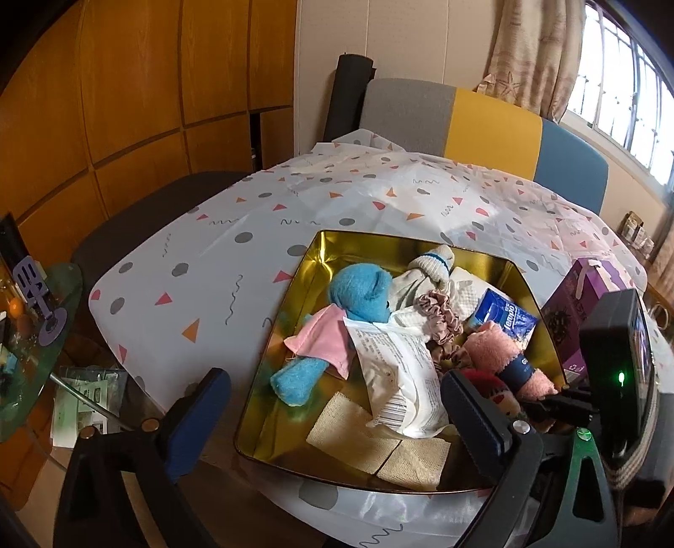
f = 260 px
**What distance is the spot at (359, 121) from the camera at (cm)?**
About 98.3 cm from the camera.

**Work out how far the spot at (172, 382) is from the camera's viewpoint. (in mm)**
Around 219 mm.

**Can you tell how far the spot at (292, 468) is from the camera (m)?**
The depth is 0.169 m.

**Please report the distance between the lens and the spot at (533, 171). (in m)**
The camera is 0.698 m from the spot at (533, 171).

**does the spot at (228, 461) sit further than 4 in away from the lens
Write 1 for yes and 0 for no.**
1

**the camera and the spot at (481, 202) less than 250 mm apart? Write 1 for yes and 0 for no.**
0

